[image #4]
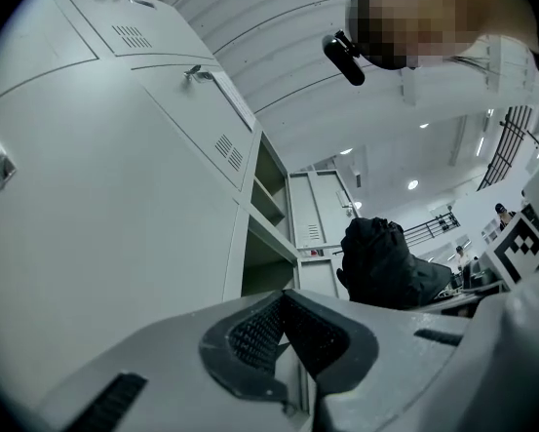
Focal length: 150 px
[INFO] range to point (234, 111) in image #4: 368 mm
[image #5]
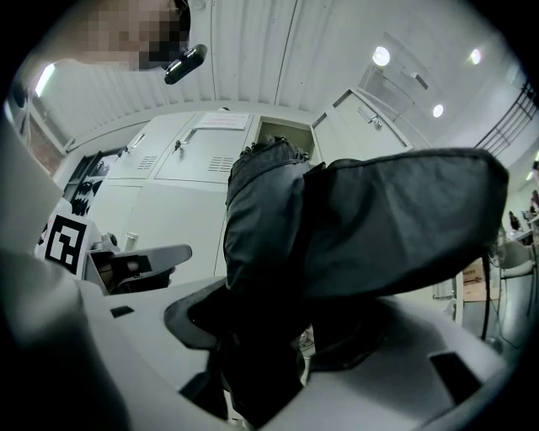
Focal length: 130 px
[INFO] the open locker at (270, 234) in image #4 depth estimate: 326 mm
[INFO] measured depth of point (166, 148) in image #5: 362 mm
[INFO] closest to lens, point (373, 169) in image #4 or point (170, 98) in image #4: point (170, 98) in image #4
